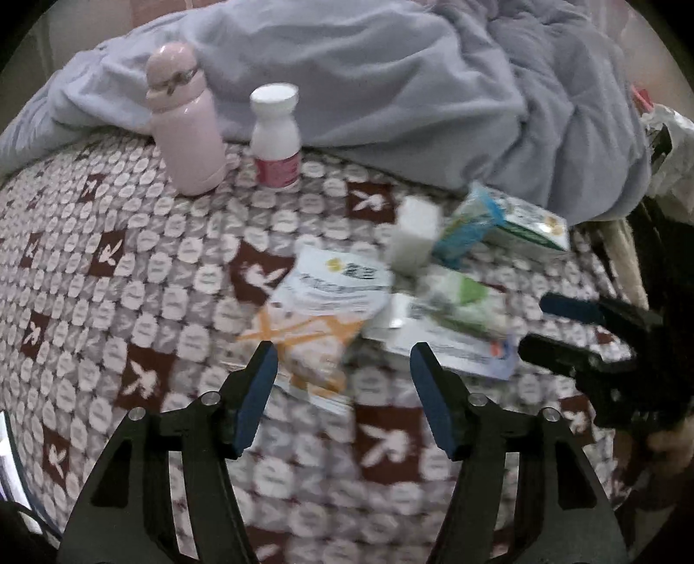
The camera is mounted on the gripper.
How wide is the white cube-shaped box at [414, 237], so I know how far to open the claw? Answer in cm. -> About 3.2 cm, judging by the image.
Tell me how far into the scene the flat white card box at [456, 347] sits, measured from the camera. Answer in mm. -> I'd estimate 176 mm.
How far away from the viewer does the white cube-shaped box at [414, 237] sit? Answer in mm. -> Close to 176 mm.
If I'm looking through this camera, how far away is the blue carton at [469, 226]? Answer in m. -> Maybe 0.209 m.
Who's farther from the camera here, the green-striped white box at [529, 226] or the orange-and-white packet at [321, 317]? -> The green-striped white box is further.
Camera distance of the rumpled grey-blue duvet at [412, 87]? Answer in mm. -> Somewhere near 185 mm.
